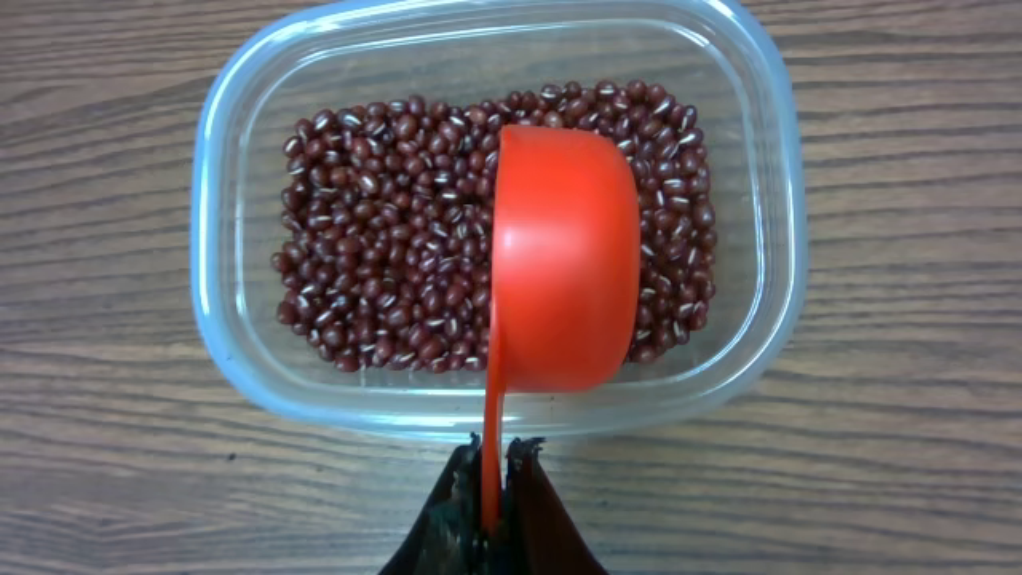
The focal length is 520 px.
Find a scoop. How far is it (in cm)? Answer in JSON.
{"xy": [566, 213], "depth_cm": 9.0}
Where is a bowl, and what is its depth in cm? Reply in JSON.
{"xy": [459, 50], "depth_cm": 21.3}
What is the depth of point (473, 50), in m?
0.213
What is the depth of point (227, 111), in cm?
14.3
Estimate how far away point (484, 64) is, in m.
0.211
